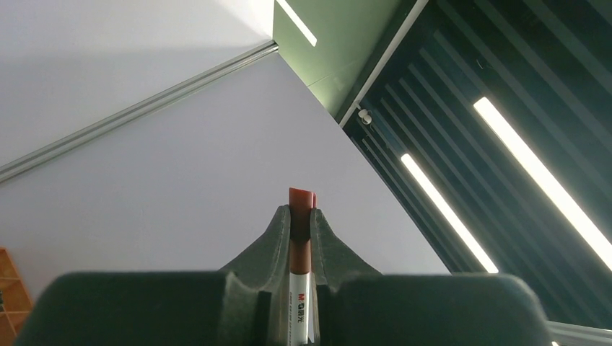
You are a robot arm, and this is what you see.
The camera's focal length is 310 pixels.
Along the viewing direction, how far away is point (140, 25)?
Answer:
Around 667 mm.
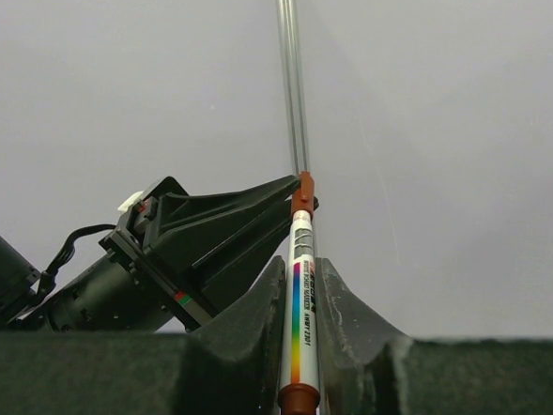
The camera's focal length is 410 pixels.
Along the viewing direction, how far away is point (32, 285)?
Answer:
Around 248 mm.
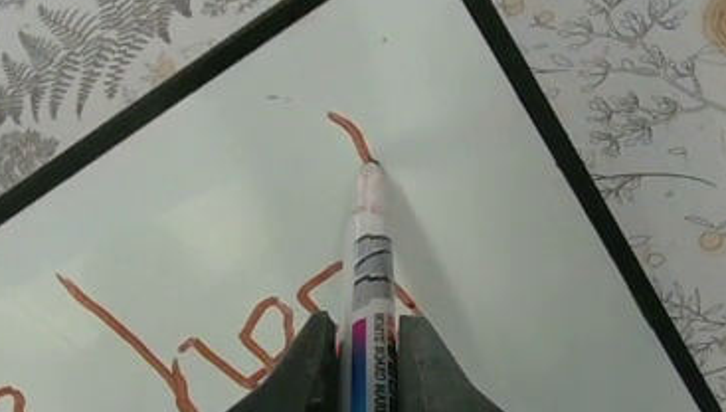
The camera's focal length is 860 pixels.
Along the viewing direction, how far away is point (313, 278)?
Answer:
Around 216 mm.
